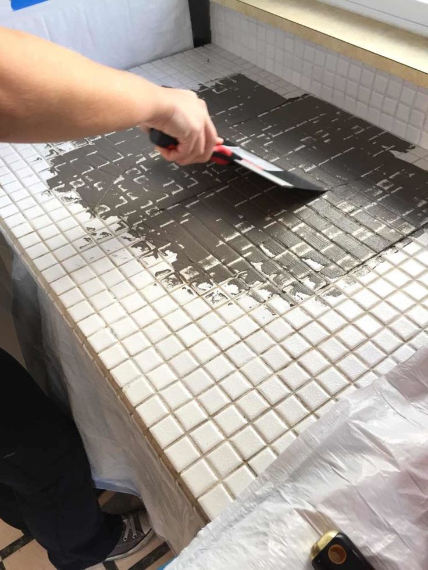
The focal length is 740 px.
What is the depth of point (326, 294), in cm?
131.0
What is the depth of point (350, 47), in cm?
157.7
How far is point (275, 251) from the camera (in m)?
1.39
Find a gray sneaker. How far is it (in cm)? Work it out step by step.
Position in the image: (132, 535)
Endpoints: (116, 559), (146, 513)
Size in the image = sqrt((146 - 116)**2 + (559 - 513)**2) = 55 px
Physical size ~ 14.0 cm
Depth = focal length * physical size / size in the image = 740 * 14.0 / 55 = 188.4 cm
